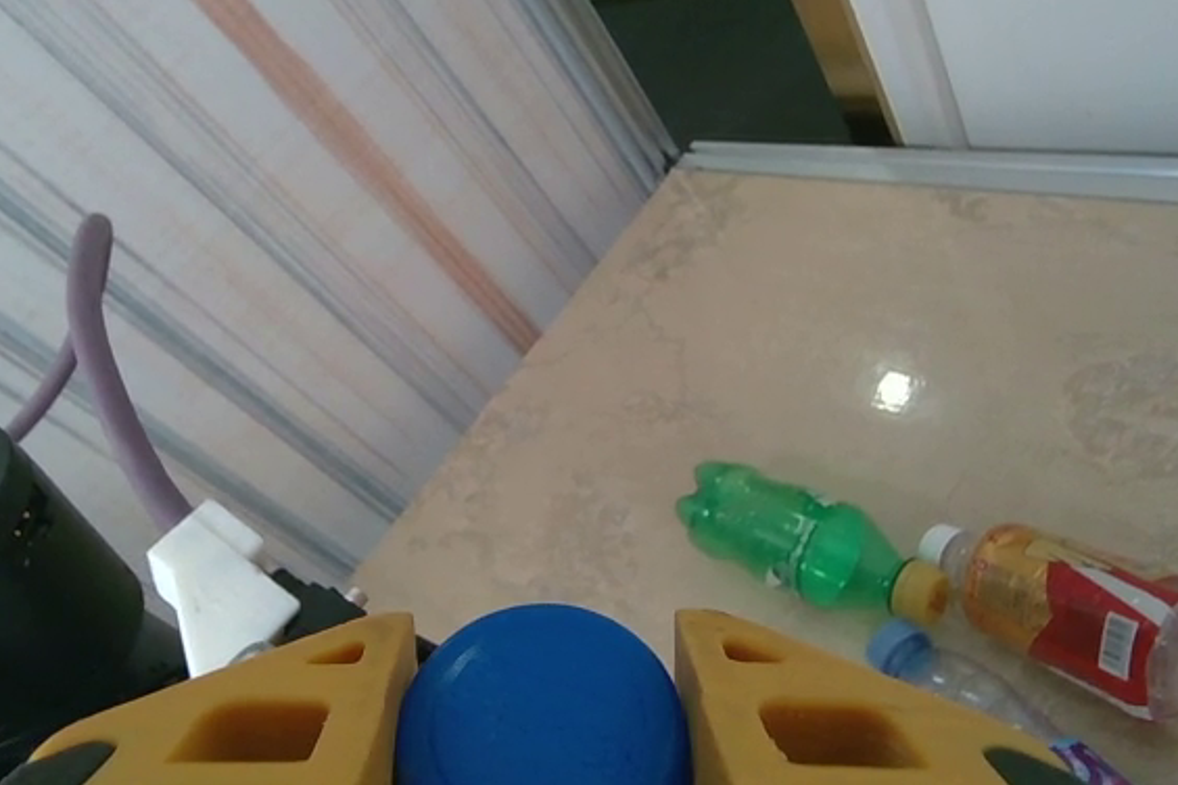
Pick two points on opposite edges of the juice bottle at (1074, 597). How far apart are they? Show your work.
Physical span ~ 5.7 cm
Edge pixels: (1053, 669), (1090, 547)
Apparent span = sqrt((1090 - 1053)**2 + (669 - 547)**2) = 127 px
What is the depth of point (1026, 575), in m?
0.378
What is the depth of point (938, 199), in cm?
63.3
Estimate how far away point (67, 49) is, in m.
0.587
